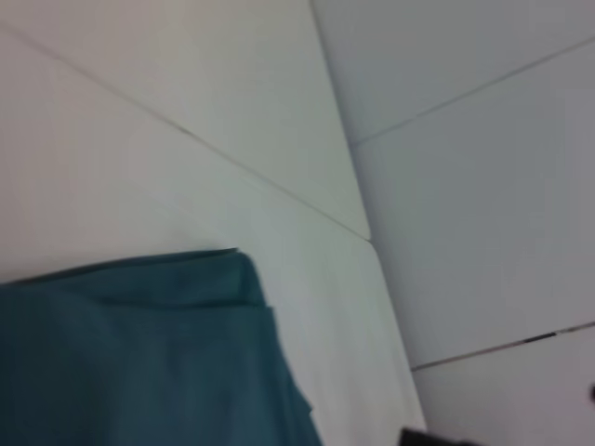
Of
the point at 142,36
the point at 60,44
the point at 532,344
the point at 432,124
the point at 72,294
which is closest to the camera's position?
the point at 72,294

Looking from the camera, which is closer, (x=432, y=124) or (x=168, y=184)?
(x=168, y=184)

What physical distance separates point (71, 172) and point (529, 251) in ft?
2.144

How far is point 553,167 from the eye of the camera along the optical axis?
2.643ft

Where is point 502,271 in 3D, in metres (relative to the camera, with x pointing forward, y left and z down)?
(0.817, -0.302, 0.064)

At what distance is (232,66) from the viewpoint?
0.650 meters

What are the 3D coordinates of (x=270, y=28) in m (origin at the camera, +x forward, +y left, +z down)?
(0.821, 0.031, -0.287)

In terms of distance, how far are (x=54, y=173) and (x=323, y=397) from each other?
0.339m

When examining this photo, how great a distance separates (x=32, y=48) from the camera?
367 millimetres

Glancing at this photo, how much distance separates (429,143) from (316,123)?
0.186 m

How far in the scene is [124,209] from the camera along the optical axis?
388 mm

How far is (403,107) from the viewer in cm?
93.7

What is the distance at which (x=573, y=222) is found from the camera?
0.782 meters

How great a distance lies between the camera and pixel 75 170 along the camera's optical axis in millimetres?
361

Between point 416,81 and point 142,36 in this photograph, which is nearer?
point 142,36

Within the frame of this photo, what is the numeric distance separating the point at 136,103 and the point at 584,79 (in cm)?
65.1

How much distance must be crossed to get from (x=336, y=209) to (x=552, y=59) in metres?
0.384

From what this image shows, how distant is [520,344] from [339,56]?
22.31 inches

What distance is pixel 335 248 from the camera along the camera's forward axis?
2.424 ft

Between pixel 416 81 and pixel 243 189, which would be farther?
pixel 416 81

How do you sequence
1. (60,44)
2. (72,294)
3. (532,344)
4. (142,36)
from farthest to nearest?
1. (532,344)
2. (142,36)
3. (60,44)
4. (72,294)

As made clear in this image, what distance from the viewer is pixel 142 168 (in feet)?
1.392

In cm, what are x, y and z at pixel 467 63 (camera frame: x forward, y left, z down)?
(89.4, -27.5, -25.6)
